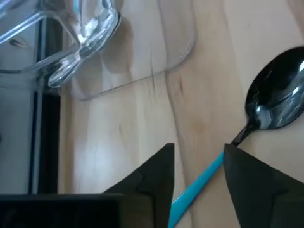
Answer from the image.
Tell me the along-axis distance from the gripper's tips to the teal-handled spoon near <280, 98>. Give it in mm. 17
Find the gripper displacement, left-right and up-down in the camera view, that aligns it with the teal-handled spoon near <280, 98>. Give it in mm. right: 47; up: 25
